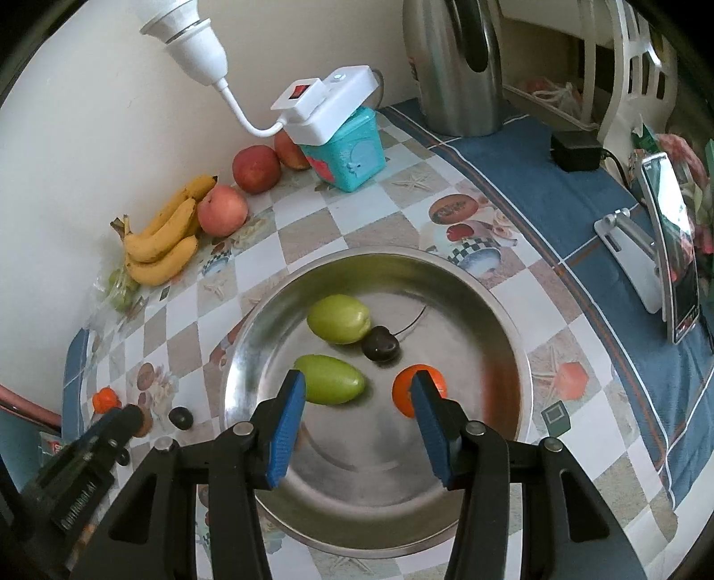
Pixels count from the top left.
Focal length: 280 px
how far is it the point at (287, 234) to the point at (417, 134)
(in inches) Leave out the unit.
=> 9.1
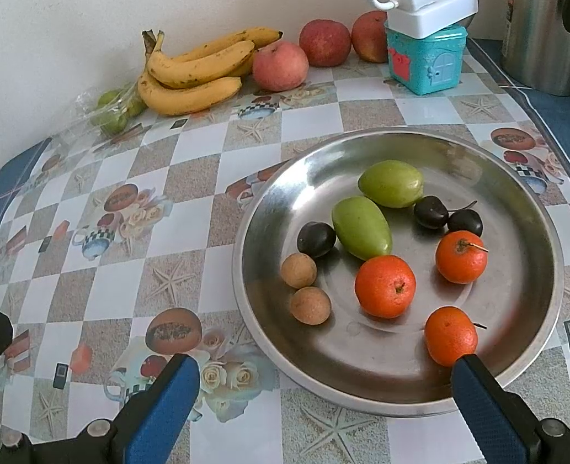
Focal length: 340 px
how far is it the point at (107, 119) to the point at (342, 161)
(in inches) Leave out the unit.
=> 15.0
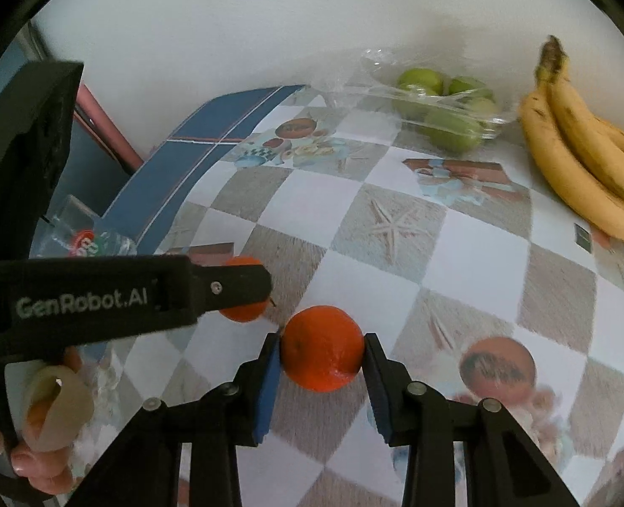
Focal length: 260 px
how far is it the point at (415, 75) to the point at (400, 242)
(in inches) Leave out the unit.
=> 8.0
